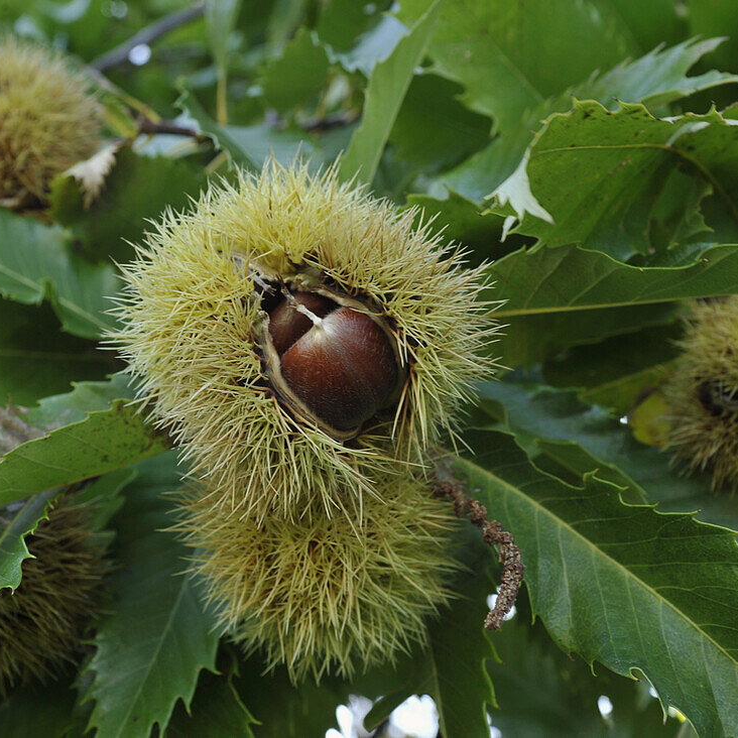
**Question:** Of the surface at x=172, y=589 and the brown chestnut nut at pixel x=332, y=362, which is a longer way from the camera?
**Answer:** The surface at x=172, y=589.

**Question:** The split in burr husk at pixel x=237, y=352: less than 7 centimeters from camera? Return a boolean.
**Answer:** False

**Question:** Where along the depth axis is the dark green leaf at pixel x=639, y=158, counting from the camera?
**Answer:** 18.3 centimeters.

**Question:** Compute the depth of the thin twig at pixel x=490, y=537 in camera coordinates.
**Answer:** 15.9 centimeters.

